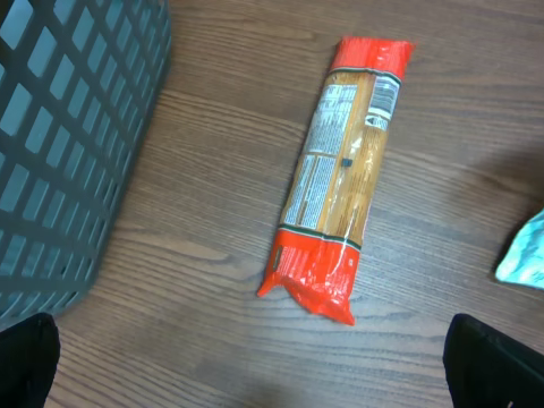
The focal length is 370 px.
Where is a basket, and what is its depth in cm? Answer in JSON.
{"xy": [23, 79], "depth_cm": 18.4}
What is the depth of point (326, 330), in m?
0.344
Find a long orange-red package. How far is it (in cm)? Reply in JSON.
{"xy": [320, 234], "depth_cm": 33.3}
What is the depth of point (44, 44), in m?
0.195
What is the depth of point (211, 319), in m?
0.354
